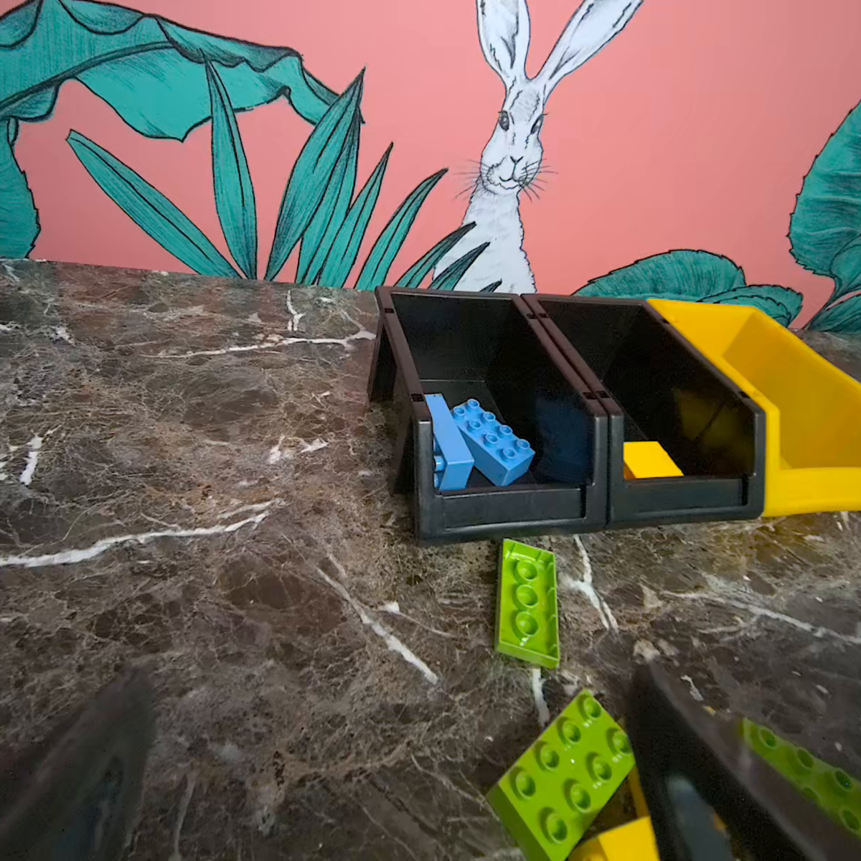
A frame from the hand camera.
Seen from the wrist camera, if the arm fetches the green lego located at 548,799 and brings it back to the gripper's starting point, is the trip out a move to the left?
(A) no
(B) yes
A
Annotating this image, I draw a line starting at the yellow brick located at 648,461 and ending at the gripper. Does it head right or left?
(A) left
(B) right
A
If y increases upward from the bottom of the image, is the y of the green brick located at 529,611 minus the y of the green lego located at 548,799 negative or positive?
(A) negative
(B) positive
B
